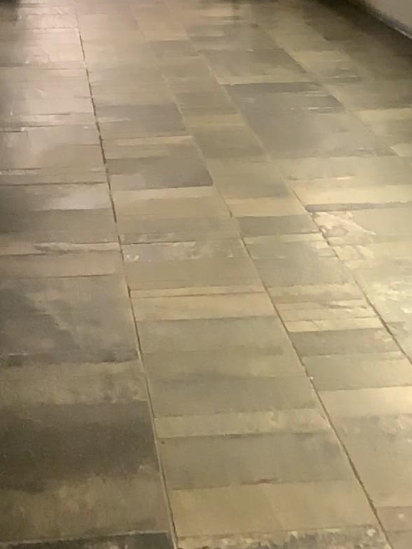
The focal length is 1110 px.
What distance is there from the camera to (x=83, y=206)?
4364mm

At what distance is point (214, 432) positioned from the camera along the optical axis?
2.85m

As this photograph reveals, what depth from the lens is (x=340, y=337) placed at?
11.0 ft

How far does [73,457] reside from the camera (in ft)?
8.96

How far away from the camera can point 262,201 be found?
14.5 ft

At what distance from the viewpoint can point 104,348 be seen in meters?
3.27

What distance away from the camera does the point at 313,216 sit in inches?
169
